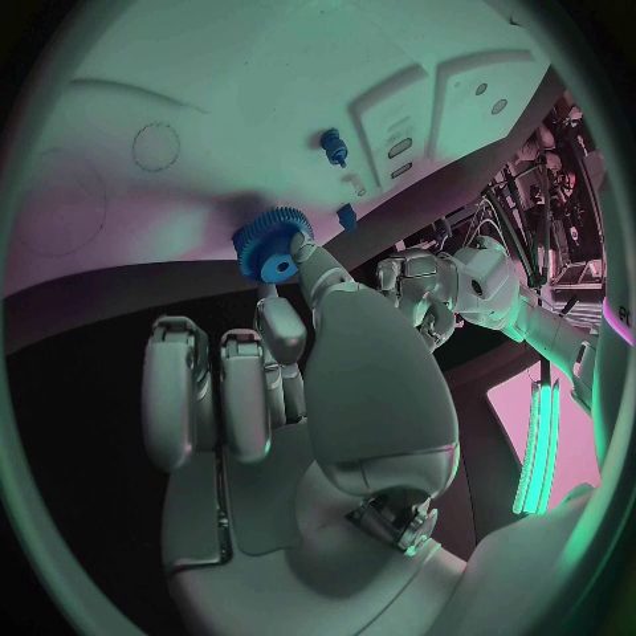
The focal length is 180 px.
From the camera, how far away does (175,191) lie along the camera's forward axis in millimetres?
74

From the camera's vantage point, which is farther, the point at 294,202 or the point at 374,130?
the point at 294,202

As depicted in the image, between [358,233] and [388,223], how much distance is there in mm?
80

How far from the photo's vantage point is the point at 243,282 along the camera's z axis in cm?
26.9

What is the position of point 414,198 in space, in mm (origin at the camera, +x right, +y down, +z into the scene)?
(171, -163, 249)

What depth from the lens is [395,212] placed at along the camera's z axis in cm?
28.3

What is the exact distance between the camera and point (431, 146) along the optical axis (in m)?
0.12

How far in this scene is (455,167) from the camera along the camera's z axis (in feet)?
0.60

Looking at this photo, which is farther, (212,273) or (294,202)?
(212,273)

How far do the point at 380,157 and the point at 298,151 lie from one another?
0.239ft

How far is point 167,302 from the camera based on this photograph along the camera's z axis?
18.8cm

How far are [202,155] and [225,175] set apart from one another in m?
0.02

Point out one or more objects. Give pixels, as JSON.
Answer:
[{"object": "gear", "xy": [272, 244]}]

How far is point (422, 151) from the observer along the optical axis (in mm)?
125

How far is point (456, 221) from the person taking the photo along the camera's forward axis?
93.9cm

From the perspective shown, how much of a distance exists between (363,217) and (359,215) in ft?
0.07

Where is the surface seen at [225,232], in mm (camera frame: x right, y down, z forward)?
(-75, -59, 136)

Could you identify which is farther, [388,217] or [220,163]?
[388,217]
